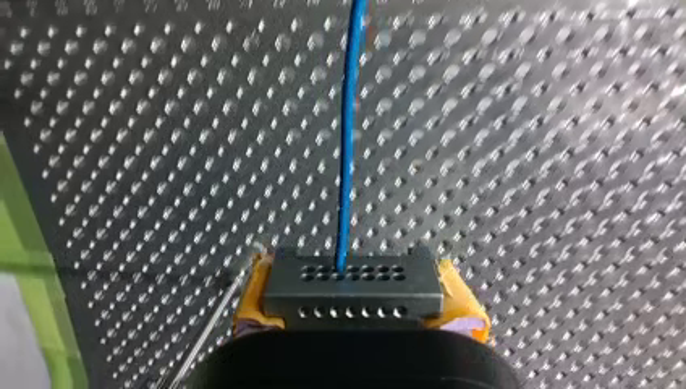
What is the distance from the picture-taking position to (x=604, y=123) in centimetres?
28.5

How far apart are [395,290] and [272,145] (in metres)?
0.226

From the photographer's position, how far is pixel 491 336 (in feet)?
1.200

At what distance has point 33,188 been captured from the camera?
0.368 meters

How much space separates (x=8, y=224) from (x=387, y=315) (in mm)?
389

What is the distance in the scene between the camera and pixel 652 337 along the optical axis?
34.6cm

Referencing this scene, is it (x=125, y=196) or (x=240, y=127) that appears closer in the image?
(x=240, y=127)

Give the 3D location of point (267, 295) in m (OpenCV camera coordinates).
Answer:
(-0.018, 0.020, 0.113)

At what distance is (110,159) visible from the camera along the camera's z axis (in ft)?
1.138

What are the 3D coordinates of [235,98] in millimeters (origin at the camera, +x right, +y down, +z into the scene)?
(-70, -70, 312)

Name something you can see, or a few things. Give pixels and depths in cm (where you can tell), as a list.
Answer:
- green tape strip [20,243]: 39.4 cm
- perforated metal bench [534,162]: 30.1 cm
- thin metal post [214,320]: 33.8 cm
- blue cable [348,138]
- black connector [353,281]: 11.7 cm

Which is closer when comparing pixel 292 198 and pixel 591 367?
pixel 292 198

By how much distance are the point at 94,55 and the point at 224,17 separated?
9.3cm

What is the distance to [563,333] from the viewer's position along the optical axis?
355 millimetres

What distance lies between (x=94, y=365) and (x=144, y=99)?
26.7 centimetres

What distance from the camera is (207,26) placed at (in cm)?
29.4

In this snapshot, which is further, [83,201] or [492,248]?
[83,201]

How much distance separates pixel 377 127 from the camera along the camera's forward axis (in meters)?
0.306
